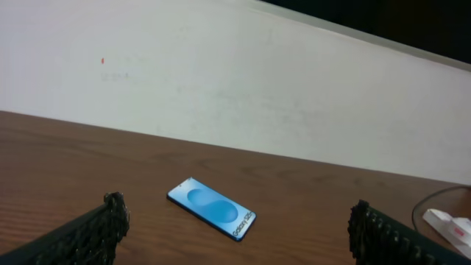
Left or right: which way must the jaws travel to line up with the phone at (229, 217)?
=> left
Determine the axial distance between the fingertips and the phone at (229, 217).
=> 23.4 cm
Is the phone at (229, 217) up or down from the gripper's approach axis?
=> down
